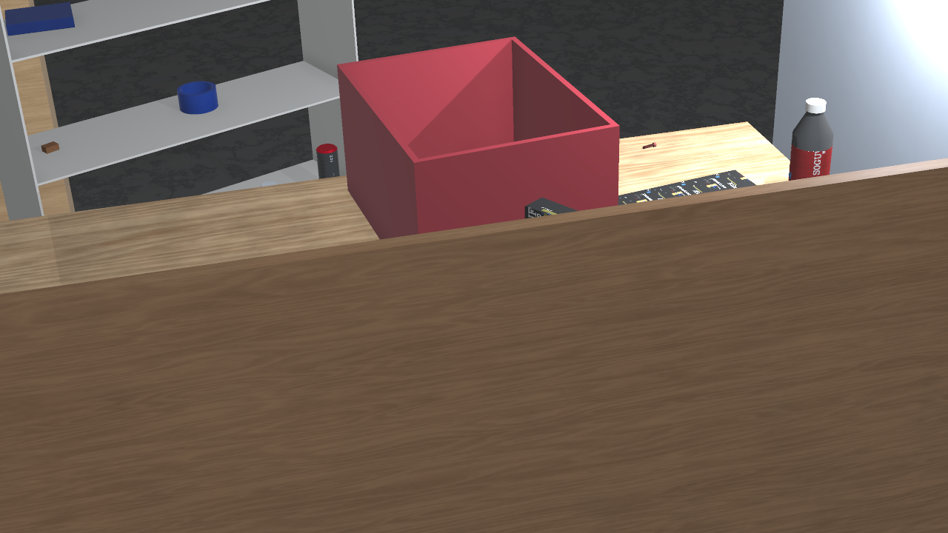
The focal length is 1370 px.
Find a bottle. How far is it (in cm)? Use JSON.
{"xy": [811, 143], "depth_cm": 208.0}
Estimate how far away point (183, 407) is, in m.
1.342
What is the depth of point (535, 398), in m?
1.441
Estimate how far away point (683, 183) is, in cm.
219.5
